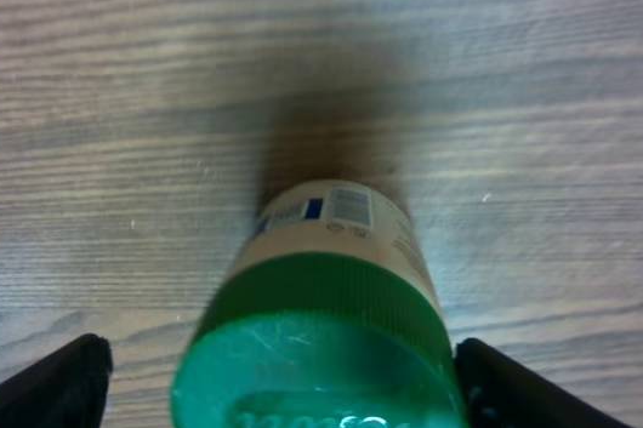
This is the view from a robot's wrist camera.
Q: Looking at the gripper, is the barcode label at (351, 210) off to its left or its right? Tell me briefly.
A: Right for the barcode label at (351, 210).
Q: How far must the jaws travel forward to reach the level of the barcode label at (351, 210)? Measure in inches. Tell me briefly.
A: Approximately 1.5 in.
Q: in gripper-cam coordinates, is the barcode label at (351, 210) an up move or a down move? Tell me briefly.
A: In the picture, up.
